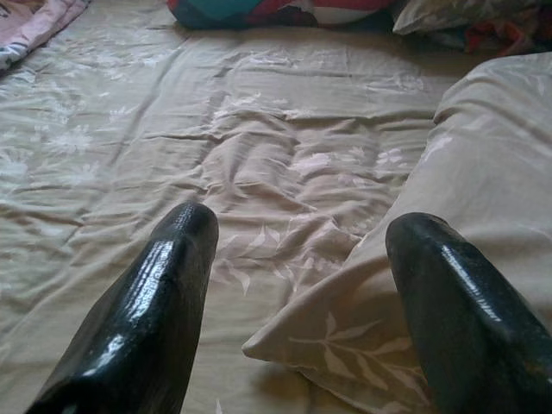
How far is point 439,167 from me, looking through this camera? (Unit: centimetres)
Point 439,167 has a depth from the camera of 42.1 centimetres.

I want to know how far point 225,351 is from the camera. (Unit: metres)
Point 225,351 lies at roughly 0.348 metres from the camera.

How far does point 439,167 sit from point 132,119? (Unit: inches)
The 3D distance between point 132,119 and point 439,167 comes to 21.5 inches.

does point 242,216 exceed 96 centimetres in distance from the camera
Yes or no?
no

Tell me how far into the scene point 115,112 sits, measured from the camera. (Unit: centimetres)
The distance from the camera to point 115,112 is 68.0 centimetres.

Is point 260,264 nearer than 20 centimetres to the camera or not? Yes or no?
no

